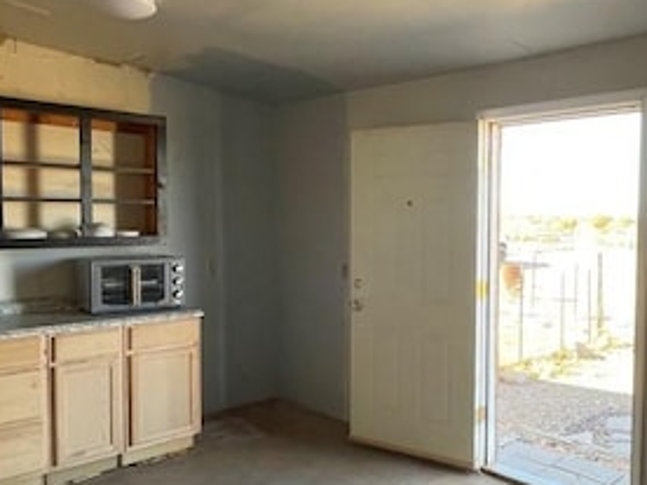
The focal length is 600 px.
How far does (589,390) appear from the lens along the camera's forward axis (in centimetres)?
481

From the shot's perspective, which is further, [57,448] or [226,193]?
[226,193]

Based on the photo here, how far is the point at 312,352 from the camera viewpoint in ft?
15.2

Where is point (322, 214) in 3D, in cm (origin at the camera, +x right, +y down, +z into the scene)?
(4, -20, 451)

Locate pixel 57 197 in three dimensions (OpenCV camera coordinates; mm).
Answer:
(-1523, -260, 3930)

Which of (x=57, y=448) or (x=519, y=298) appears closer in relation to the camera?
(x=57, y=448)

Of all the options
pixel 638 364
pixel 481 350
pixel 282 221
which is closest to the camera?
pixel 638 364

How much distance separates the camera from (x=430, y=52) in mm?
3187

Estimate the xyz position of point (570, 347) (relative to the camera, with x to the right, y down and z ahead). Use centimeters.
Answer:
(245, 104, 551)

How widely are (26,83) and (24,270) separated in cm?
109

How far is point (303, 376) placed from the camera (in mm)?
4737

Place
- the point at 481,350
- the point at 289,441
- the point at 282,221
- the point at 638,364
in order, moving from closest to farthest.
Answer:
1. the point at 638,364
2. the point at 481,350
3. the point at 289,441
4. the point at 282,221

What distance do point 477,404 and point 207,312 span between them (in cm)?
215

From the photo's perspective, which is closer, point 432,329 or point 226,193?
point 432,329

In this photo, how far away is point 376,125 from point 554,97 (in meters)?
1.33

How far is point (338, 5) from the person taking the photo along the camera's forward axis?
9.11 feet

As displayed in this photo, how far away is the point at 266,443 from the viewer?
4.02m

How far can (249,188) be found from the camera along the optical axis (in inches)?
190

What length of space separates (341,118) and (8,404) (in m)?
2.58

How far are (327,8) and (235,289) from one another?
2502 millimetres

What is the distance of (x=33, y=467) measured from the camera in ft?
11.2

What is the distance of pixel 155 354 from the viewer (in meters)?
3.84

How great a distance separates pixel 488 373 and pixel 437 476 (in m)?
0.66
